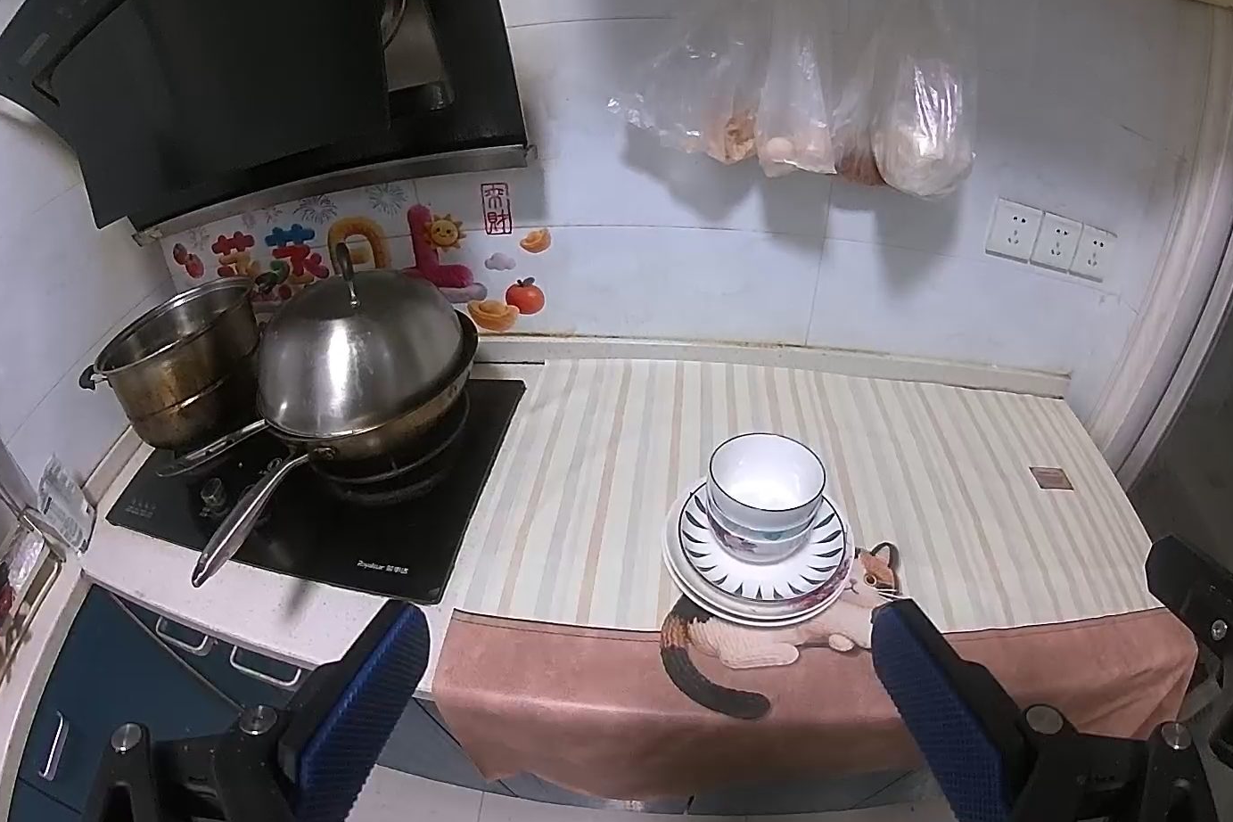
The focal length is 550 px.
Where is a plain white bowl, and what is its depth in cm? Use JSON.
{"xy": [765, 480], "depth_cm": 54.8}
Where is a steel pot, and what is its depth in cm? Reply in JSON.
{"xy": [180, 367], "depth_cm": 53.6}
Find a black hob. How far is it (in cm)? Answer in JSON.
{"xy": [398, 548], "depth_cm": 58.1}
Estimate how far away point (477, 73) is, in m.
0.486
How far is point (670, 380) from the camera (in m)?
0.829
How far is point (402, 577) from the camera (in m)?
0.552
